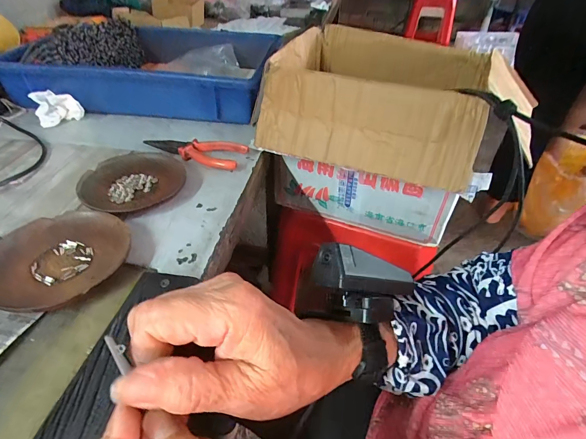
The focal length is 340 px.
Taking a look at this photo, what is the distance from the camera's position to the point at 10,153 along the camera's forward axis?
0.453 m

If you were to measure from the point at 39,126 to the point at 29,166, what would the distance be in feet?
0.384

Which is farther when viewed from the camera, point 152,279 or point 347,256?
point 152,279

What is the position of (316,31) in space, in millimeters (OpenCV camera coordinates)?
(40, -322, 582)

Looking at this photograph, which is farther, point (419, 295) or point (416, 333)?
point (419, 295)

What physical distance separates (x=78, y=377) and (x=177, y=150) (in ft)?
1.001

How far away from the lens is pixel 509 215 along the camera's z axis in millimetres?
1324

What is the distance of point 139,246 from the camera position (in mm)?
328

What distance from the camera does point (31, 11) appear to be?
28.99 inches

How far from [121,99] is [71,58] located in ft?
0.334

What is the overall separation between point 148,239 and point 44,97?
0.349m

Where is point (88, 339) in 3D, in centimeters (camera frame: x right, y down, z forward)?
(-15.4, 9.0, 25.5)

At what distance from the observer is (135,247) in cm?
32.7

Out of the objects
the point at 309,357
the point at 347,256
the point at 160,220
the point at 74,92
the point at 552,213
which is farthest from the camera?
the point at 552,213

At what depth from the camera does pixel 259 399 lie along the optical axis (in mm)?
156

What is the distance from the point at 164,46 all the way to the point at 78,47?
0.220 meters

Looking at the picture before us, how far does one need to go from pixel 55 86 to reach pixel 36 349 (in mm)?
444

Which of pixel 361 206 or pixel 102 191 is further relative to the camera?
pixel 361 206

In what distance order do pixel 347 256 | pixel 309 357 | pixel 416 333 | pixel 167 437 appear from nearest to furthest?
pixel 167 437 → pixel 309 357 → pixel 347 256 → pixel 416 333

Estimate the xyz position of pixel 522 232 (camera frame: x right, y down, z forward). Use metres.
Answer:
(0.868, 0.050, 1.283)

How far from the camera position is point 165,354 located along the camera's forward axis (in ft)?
0.486

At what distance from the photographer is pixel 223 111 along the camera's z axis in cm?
52.2

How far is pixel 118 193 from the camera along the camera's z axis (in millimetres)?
382
